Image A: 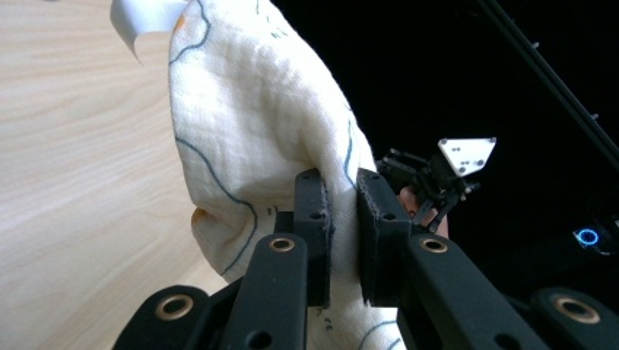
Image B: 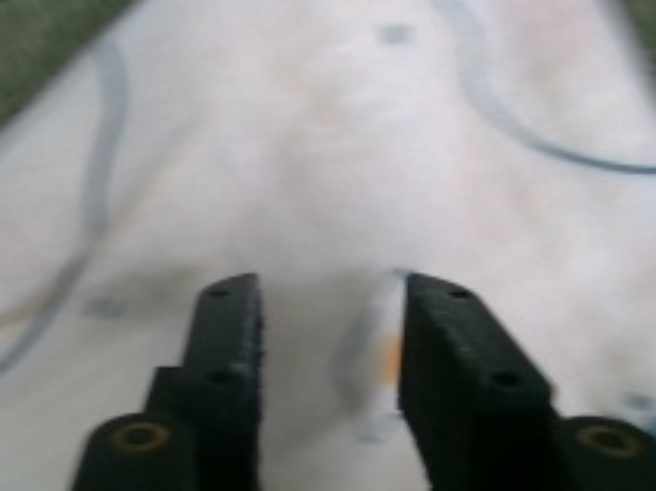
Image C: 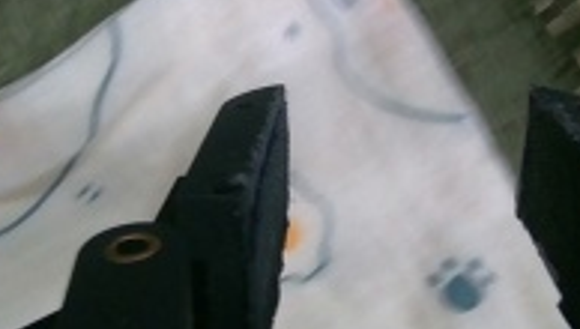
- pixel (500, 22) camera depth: 22.0cm
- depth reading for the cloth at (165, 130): 18.0cm
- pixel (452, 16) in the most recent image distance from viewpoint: 21.8cm
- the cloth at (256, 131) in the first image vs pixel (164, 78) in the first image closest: the cloth at (256, 131) in the first image
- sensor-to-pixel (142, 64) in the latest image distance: 17.6cm
